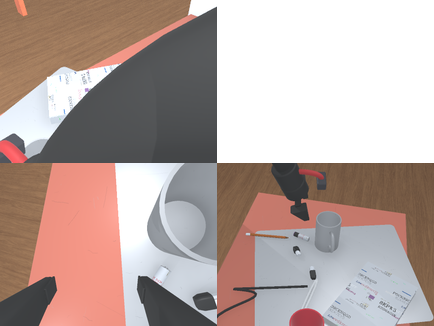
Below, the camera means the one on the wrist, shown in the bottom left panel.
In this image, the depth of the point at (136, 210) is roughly 0.178 m.
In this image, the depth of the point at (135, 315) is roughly 0.177 m.
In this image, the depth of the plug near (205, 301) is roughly 0.146 m.
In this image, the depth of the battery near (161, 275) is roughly 0.157 m.
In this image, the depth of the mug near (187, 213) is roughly 0.160 m.
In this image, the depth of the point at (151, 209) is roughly 0.173 m.
